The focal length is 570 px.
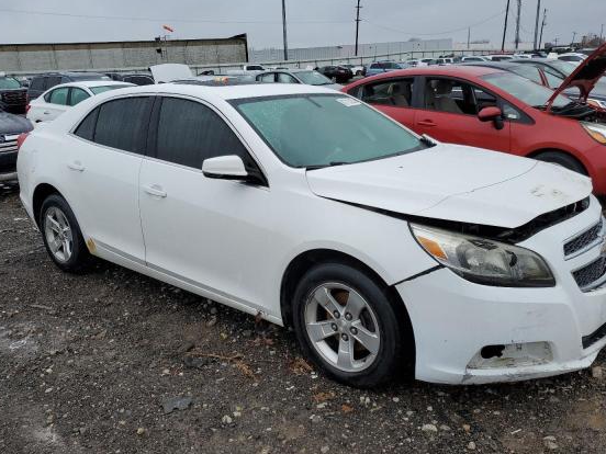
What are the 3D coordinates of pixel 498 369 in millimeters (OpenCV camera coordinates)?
(932, 676, 2701)

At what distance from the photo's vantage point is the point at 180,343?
3.78 m

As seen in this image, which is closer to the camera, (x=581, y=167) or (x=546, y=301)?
(x=546, y=301)

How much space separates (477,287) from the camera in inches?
101

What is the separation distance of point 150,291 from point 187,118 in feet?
5.14

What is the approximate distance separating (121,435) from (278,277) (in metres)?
1.15

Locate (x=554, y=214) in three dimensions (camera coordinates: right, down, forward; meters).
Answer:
(1.29, -0.06, 2.92)

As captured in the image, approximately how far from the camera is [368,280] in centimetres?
281

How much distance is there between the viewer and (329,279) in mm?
2955

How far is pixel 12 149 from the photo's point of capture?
8.32m

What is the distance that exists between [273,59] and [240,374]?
5811 cm

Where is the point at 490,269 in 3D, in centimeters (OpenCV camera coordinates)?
(86, 20, 263)

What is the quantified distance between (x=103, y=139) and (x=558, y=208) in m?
3.25

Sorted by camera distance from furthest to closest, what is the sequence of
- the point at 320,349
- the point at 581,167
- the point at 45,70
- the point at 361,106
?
the point at 45,70
the point at 581,167
the point at 361,106
the point at 320,349

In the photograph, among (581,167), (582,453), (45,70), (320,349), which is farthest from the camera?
(45,70)

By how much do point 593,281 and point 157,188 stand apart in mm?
2667

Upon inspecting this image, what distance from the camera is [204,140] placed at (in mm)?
3665

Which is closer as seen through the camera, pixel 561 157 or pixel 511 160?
pixel 511 160

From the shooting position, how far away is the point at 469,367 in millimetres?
2692

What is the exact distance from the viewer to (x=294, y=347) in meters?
3.63

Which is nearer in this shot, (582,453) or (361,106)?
(582,453)

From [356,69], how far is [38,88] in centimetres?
2402

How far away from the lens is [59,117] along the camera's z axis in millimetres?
4971
